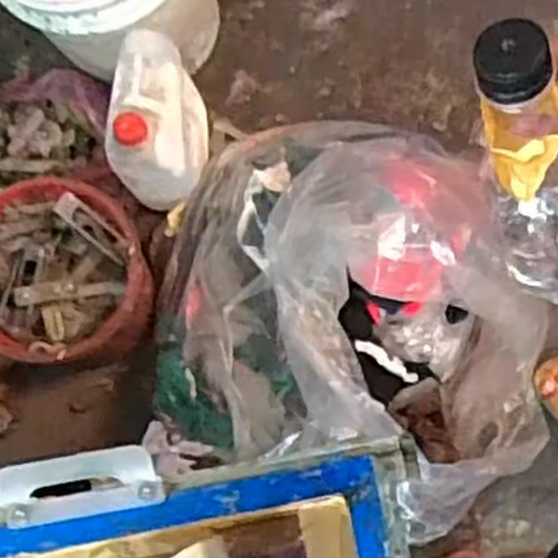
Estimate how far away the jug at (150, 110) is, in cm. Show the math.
Endpoints: (171, 41), (147, 209)
True span ≈ 25.1 cm
Span in pixels = sqrt((171 - 147)^2 + (209 - 41)^2) = 170 px
Focal length ≈ 890 px
Distance from the camera = focal length * true span / span in pixels = 890 * 25.1 / 170 = 131.4 cm
